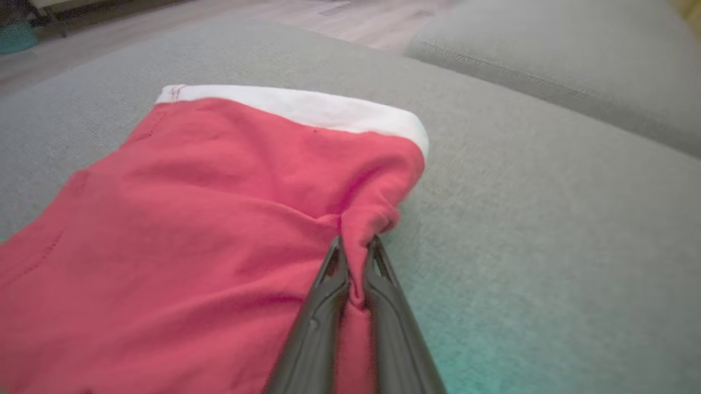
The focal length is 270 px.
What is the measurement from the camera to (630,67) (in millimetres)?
412

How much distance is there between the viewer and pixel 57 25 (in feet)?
4.578

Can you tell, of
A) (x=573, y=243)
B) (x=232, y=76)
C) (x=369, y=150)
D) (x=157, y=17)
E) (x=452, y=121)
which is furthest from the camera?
(x=157, y=17)

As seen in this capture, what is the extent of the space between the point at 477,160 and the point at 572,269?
0.291 feet

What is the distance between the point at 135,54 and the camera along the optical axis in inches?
12.98

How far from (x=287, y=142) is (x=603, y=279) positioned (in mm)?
177

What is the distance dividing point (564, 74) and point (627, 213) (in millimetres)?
334

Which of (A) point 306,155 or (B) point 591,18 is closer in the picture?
(A) point 306,155

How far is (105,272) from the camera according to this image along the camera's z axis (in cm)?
9.9

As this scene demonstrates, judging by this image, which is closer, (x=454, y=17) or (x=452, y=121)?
(x=452, y=121)

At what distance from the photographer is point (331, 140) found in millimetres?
132

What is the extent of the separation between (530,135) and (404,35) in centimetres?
144.9

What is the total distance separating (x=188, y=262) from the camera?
10.0cm

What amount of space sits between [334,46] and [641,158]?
332 mm

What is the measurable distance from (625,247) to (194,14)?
6.775 feet

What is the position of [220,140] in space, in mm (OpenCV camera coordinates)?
(-66, -28, 138)

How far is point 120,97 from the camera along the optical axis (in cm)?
24.8

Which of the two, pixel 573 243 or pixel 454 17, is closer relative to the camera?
pixel 573 243

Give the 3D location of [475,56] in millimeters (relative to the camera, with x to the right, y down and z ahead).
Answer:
(205, -228, 438)

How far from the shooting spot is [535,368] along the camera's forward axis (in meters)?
0.109

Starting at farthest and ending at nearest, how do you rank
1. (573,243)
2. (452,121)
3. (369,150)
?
1. (452,121)
2. (573,243)
3. (369,150)

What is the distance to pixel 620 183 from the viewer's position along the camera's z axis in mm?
186

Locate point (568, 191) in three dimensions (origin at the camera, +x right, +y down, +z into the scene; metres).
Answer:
(0.146, -0.003, 0.177)
